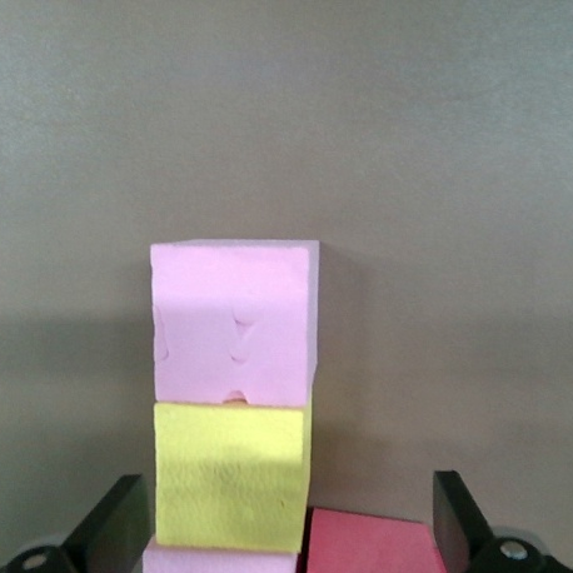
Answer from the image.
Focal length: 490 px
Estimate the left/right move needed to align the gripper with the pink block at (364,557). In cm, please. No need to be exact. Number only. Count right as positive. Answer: 3
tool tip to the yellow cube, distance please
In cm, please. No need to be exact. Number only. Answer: 4
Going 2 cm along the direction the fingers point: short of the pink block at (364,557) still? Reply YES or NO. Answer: YES
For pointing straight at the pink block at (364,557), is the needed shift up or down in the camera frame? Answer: down
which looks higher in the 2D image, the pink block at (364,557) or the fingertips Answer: the fingertips
